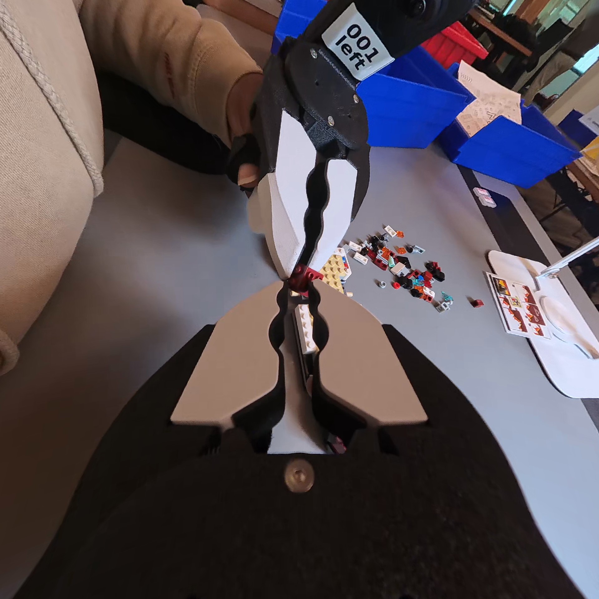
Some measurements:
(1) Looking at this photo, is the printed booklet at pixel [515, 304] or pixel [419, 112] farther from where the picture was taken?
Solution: pixel [419, 112]
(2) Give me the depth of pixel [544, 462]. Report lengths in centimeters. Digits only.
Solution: 24.6
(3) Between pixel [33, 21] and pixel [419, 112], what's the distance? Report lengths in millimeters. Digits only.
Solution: 462
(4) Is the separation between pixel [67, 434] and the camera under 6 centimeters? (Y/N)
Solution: N.
